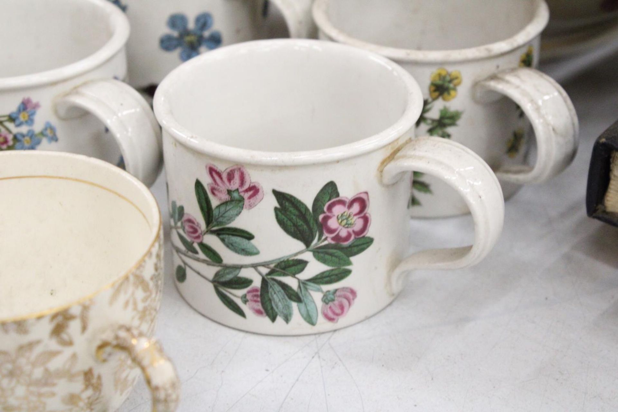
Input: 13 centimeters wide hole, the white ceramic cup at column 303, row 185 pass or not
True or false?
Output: true
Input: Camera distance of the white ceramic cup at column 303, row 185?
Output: Roughly 36 centimeters.
